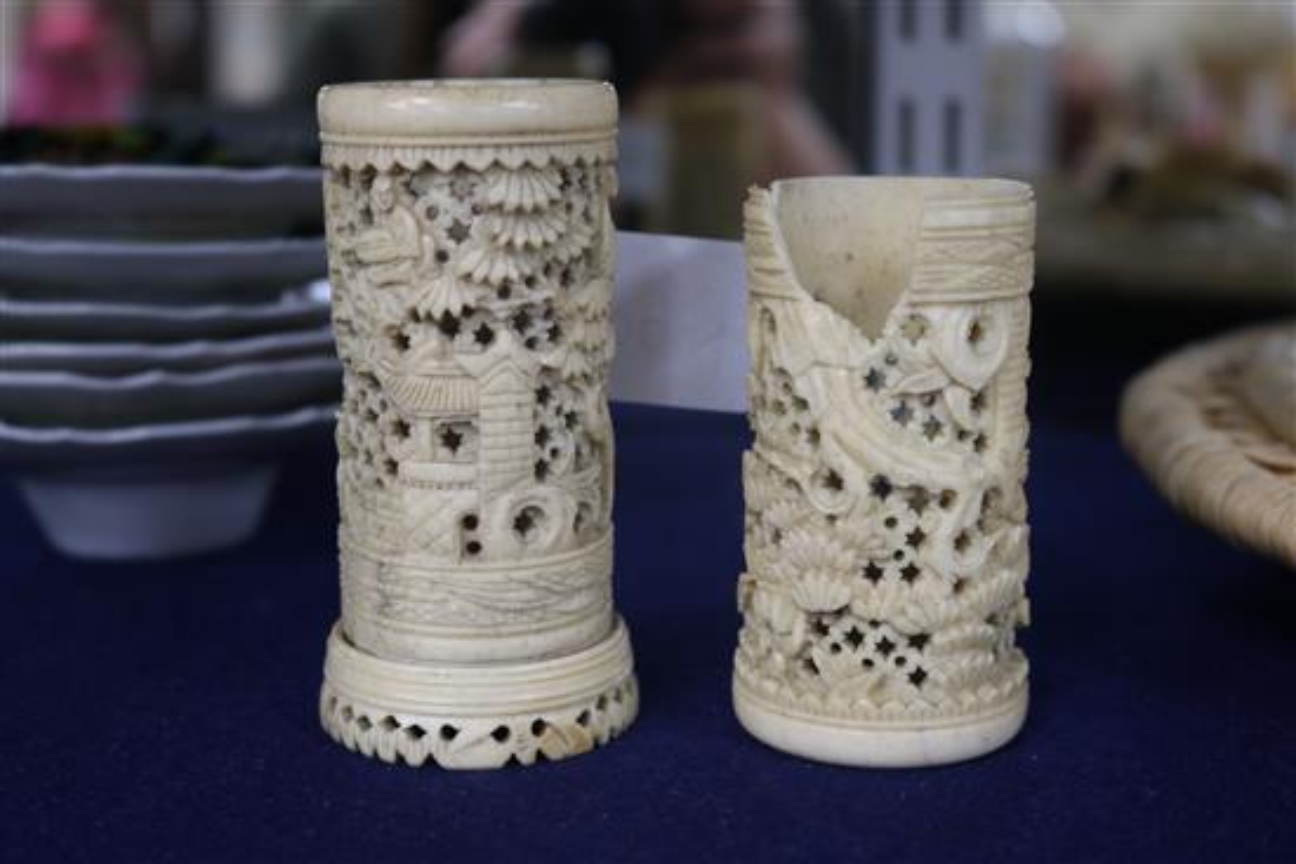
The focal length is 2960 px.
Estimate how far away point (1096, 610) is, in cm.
56.6
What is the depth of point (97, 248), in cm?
56.5
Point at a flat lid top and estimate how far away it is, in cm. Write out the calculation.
Position in the image: (467, 109)
Edges: (319, 111), (616, 107)
Size in pixels = sqrt((616 - 319)^2 + (111 - 107)^2) = 297 px
Physical size: about 4.7 cm
Depth = focal length * physical size / size in pixels = 2960 * 4.7 / 297 = 46.8 cm
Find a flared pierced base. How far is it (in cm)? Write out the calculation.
Position in the image: (479, 705)
Edges: (321, 709), (637, 700)
Size in pixels = sqrt((637 - 321)^2 + (709 - 700)^2) = 316 px
Physical size: about 5.2 cm
Depth = focal length * physical size / size in pixels = 2960 * 5.2 / 316 = 48.7 cm
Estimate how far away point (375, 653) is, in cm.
49.1
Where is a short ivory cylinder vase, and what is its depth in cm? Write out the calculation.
Position in the image: (474, 420)
Edges: (465, 81), (479, 763)
Size in pixels = sqrt((479 - 465)^2 + (763 - 81)^2) = 682 px
Physical size: about 11.1 cm
Depth = focal length * physical size / size in pixels = 2960 * 11.1 / 682 = 48.2 cm
